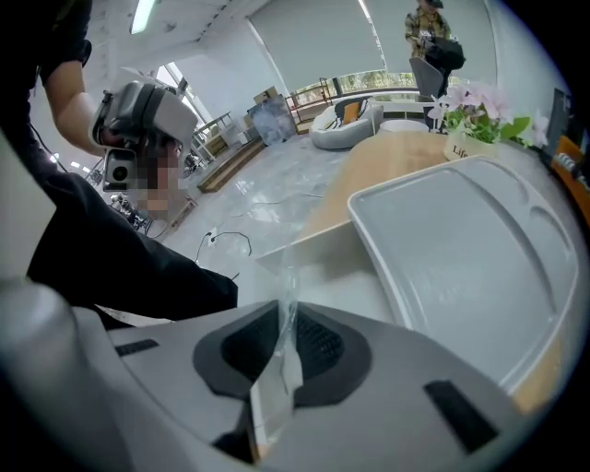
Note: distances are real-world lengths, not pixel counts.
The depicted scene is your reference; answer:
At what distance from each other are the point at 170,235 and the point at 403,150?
295.1 cm

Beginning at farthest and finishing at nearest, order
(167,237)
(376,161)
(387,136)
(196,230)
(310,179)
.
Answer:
(167,237), (196,230), (310,179), (387,136), (376,161)

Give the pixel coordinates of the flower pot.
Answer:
[474, 121]

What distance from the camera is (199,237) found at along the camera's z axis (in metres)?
1.455

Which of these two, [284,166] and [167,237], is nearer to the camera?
[284,166]

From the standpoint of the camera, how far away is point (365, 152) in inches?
13.26

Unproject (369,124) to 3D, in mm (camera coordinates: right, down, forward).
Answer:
(844, -1131, 1085)

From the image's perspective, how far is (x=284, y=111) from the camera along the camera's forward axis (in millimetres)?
2169

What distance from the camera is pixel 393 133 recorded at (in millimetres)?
340

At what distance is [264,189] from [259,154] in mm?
1553

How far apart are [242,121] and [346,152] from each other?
2.944 m

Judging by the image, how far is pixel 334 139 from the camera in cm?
132.4

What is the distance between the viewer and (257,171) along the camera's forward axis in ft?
6.313

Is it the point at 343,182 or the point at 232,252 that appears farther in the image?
the point at 232,252

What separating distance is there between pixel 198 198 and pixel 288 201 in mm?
2231

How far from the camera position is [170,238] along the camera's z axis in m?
1.943

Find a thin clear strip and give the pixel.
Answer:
[276,369]

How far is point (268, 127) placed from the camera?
2.358 m

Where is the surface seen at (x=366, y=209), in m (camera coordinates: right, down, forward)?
(0.077, -0.024, 0.124)
